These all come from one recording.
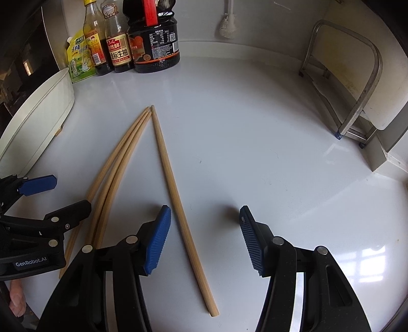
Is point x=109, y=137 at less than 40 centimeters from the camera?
yep
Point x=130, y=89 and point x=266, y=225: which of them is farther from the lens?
point x=130, y=89
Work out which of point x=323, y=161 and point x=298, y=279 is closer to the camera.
point x=298, y=279
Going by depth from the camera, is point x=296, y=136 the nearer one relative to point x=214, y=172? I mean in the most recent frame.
nope
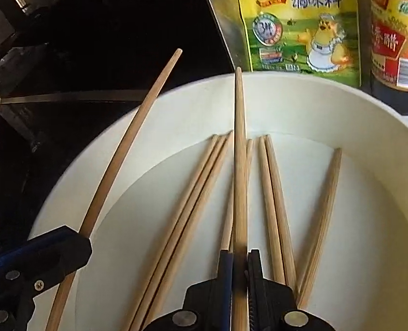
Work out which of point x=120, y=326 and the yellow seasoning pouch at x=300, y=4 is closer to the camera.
point x=120, y=326
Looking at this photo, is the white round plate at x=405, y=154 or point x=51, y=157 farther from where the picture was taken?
point x=51, y=157
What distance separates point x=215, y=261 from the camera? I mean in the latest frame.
19.6 centimeters
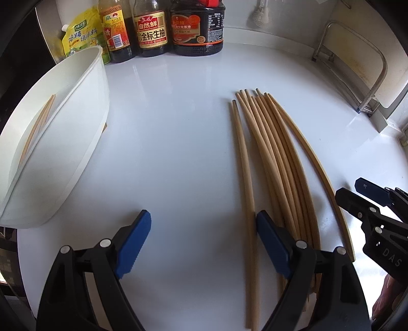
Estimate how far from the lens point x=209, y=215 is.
12.1 centimeters
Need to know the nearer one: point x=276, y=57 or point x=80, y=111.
point x=80, y=111
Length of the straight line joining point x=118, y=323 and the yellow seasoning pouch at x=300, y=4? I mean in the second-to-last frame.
32.8 centimeters
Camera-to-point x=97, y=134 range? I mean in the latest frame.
13.5 centimeters
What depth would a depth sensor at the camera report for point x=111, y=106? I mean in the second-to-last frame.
43.4 centimeters
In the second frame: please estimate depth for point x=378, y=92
24.2 centimeters
